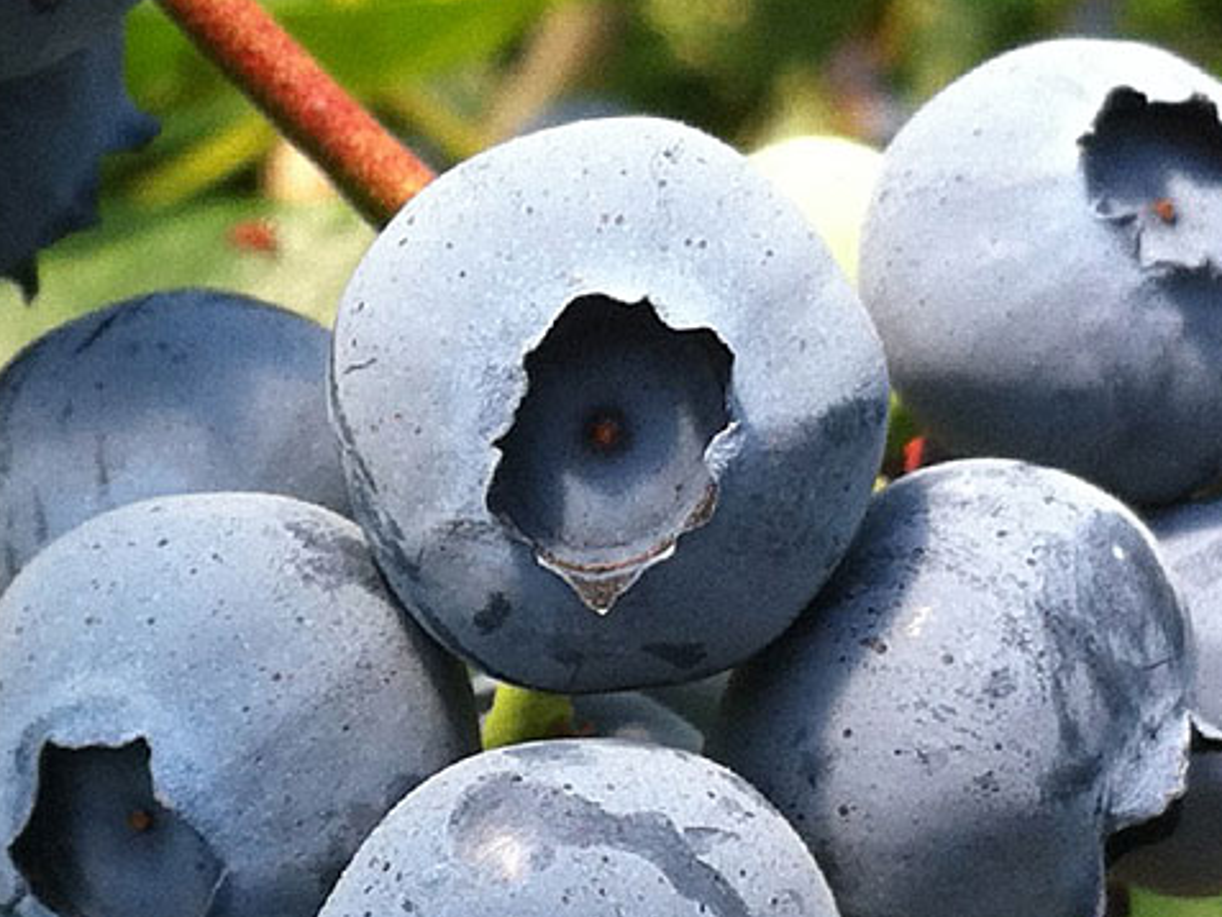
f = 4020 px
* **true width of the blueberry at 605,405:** 1.6 centimetres
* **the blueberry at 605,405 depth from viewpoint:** 11.5 centimetres
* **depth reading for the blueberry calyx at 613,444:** 11.5 centimetres
